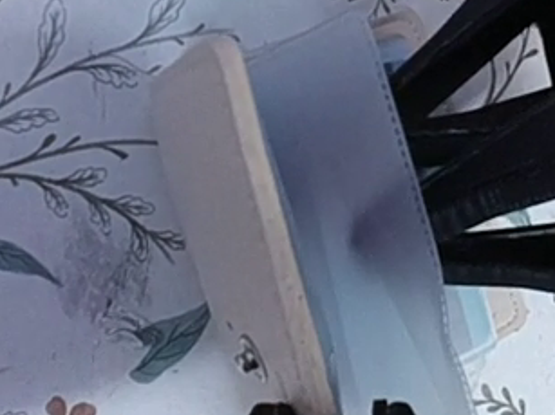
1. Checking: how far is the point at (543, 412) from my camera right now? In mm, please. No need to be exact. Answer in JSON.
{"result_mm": 194}
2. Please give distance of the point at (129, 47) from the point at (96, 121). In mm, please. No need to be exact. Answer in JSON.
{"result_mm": 20}
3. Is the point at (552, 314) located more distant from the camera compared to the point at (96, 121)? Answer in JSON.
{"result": true}
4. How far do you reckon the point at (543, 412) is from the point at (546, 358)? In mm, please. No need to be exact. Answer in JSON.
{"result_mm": 20}
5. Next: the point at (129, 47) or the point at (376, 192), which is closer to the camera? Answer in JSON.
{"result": "point at (376, 192)"}
